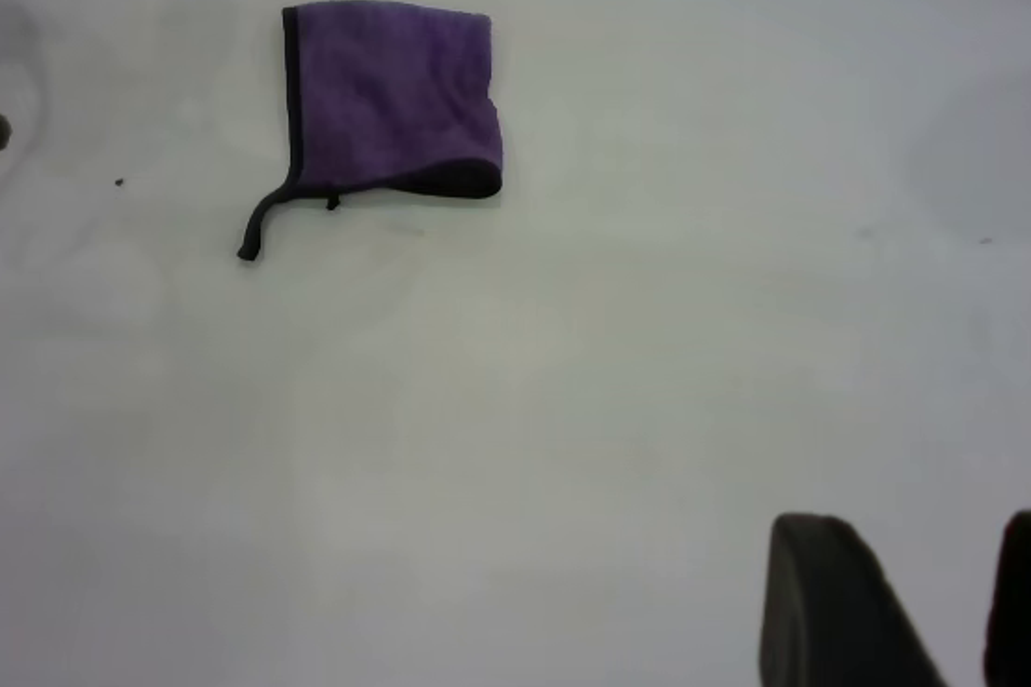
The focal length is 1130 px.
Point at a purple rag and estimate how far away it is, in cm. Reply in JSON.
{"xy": [393, 110], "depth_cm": 57.4}
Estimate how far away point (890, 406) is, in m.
0.52
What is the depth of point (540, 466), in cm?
49.7
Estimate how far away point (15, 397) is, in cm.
50.4
